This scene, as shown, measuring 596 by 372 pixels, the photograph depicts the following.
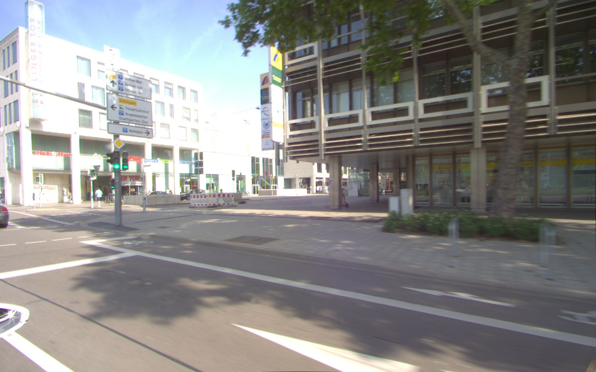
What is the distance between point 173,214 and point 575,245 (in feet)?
57.5

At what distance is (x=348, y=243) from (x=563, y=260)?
448cm

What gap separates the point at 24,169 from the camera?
3782 centimetres

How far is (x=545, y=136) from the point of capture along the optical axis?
12.7m

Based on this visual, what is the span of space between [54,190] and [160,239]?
4678 centimetres

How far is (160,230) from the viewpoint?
11.8 metres

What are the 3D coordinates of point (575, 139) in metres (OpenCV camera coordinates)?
(11.93, -2.15, 13.12)

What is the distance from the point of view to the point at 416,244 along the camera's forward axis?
7.99 metres

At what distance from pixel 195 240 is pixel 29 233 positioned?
7322mm

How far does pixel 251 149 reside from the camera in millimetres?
74318

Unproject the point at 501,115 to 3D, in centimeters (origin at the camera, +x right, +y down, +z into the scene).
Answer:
(839, -304, 1259)

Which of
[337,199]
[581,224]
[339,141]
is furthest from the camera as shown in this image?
[337,199]

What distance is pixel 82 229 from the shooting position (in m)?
12.5

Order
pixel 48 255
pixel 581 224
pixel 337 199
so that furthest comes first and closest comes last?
pixel 337 199, pixel 581 224, pixel 48 255

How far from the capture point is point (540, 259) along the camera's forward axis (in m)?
6.38

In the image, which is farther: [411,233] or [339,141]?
[339,141]

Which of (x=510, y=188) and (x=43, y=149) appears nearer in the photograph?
(x=510, y=188)

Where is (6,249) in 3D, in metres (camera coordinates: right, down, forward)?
(-7.77, 1.48, 8.12)

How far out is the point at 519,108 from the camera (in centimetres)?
890

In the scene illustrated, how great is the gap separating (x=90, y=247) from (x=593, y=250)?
41.6ft

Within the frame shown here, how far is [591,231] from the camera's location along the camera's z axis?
9293 millimetres

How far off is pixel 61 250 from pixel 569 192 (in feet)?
67.2

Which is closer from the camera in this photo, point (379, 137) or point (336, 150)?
point (379, 137)
